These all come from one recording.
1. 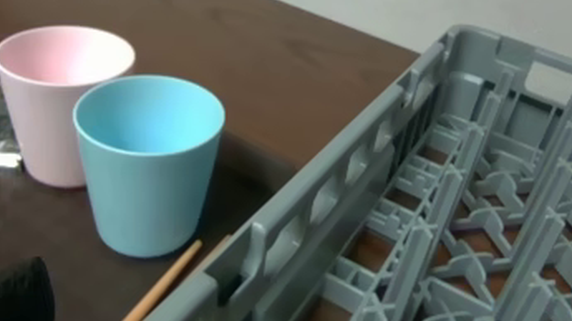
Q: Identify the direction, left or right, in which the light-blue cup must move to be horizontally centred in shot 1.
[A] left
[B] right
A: [B]
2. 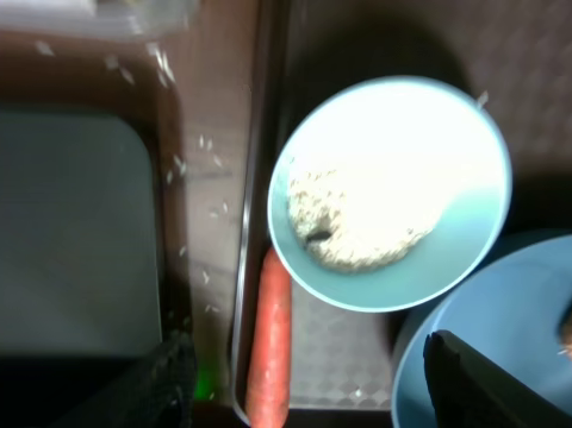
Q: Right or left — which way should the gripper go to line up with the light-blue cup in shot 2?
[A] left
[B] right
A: [B]
